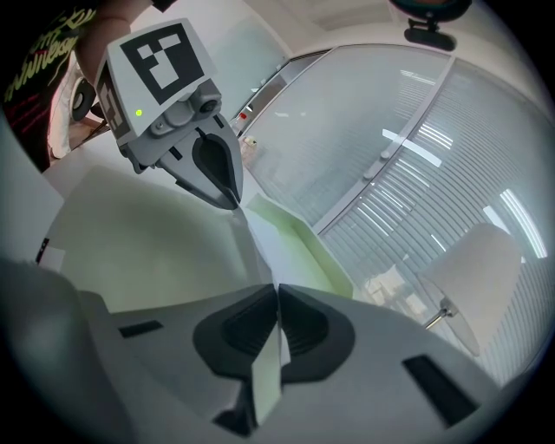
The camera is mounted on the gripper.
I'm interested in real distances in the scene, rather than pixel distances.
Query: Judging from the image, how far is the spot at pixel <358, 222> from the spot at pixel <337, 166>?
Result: 8.9 inches
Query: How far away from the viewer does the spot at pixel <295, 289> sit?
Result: 3.8 inches
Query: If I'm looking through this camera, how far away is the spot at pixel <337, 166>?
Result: 17.7 inches
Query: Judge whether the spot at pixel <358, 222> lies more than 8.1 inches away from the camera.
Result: yes
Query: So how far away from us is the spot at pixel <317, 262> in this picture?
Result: 14.1 inches
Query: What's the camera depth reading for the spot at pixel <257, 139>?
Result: 33.0 inches
